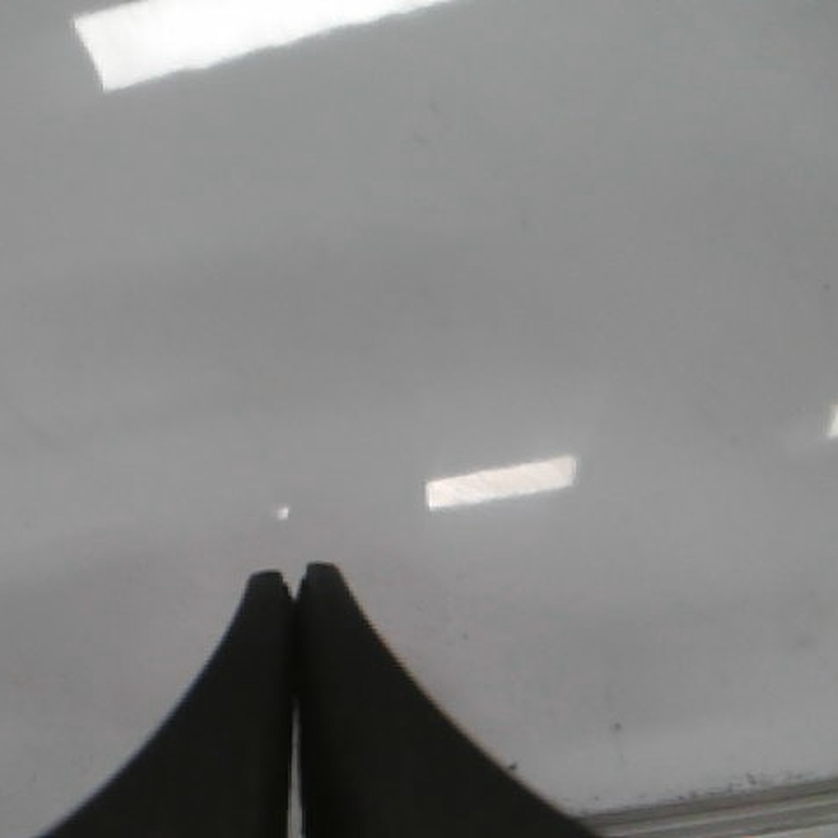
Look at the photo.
### From the jaws, how far left or right is the grey metal rail at (725, 809)?
right by 9.0 cm

### In the wrist image, what vertical offset does the grey metal rail at (725, 809) have from the end effector's pointing axis?
down by 7.2 cm

### How far must the end effector move forward until its tips are level with the grey metal rail at (725, 809)?
3.8 cm

